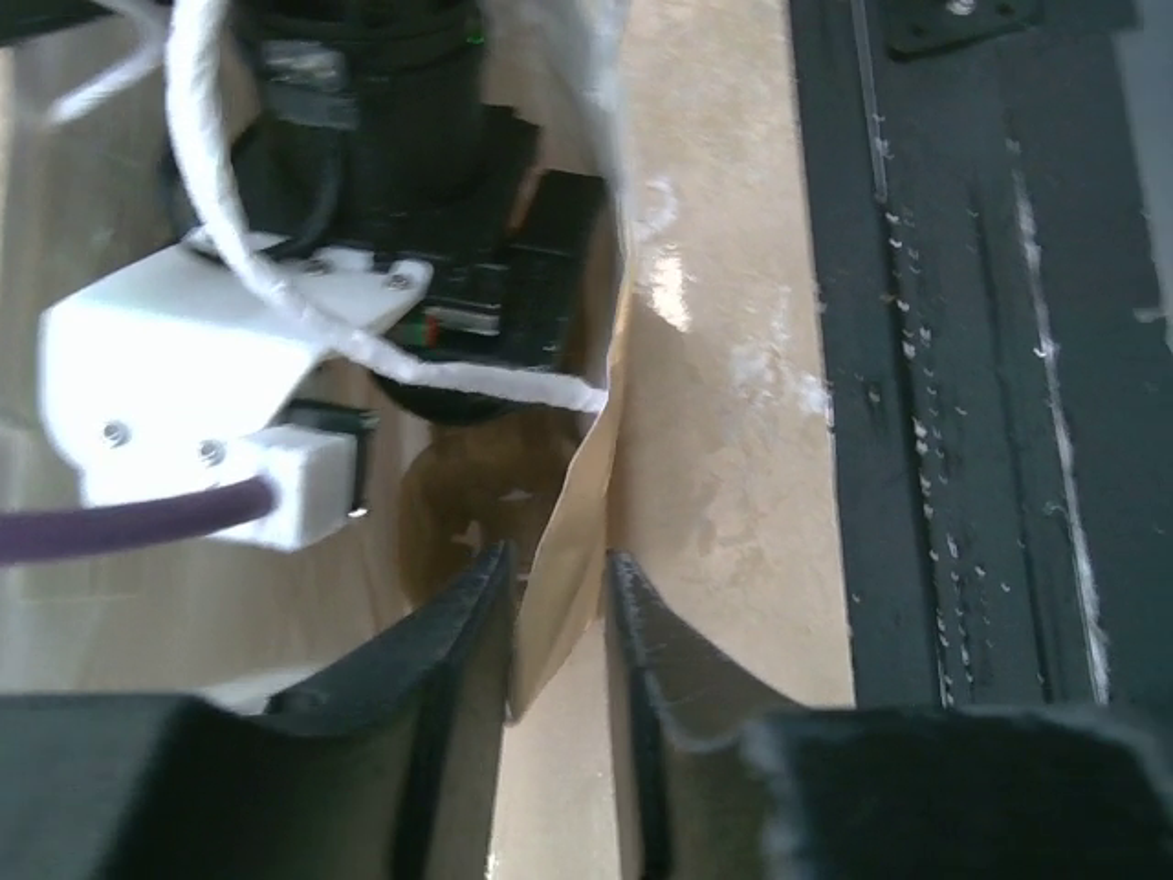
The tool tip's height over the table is 24 centimeters.
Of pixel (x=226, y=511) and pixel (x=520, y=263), pixel (x=520, y=263) is lower.
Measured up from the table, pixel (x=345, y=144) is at 25 centimeters.
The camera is 38 centimeters above the table.
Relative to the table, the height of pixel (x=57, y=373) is 29 centimeters.
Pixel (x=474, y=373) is 22 centimeters above the table.
